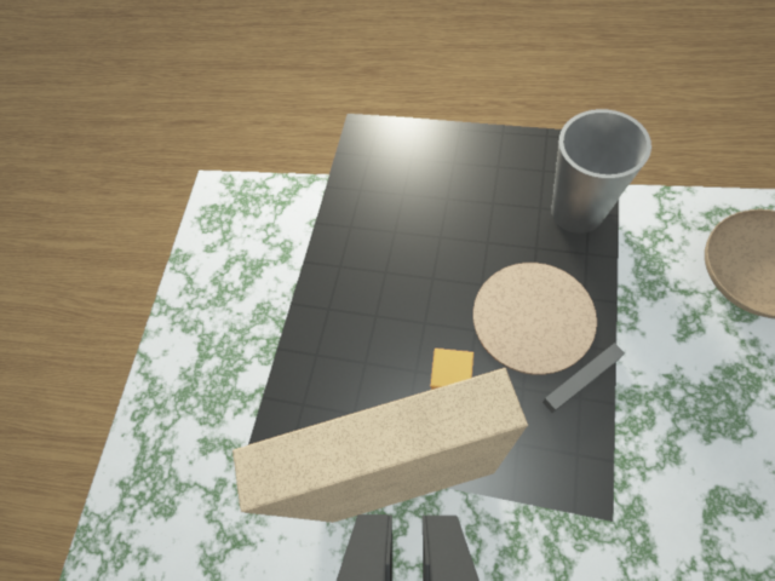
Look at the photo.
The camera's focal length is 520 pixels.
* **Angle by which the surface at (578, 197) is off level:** 84°
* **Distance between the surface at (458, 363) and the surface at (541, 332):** 8.3 centimeters
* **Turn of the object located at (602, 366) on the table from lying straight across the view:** 36°
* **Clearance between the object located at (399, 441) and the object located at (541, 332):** 6.2 centimeters
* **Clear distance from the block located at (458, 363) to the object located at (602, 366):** 5.7 centimeters
